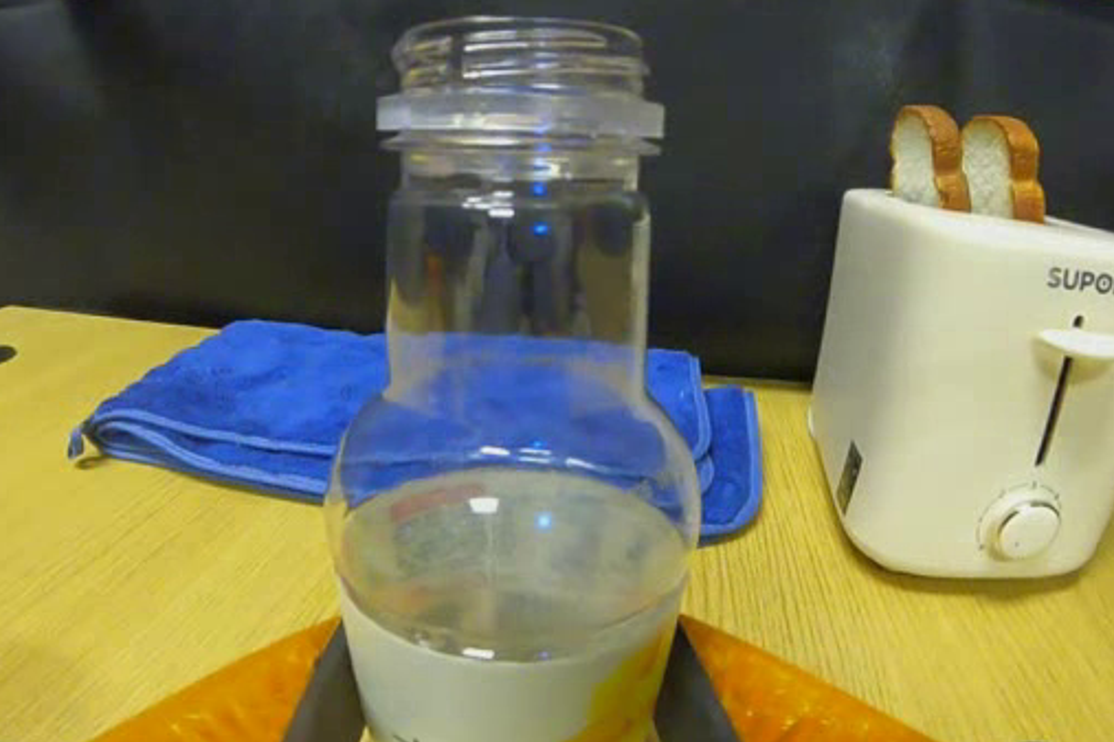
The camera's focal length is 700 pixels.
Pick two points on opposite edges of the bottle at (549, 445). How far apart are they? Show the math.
Physical size ≈ 5.3 cm
Opposite edges: (341, 445), (686, 445)
Size in pixels = 686 - 341 = 345 px
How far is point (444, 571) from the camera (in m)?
0.093
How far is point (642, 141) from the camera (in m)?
0.094
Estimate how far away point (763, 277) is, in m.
0.435
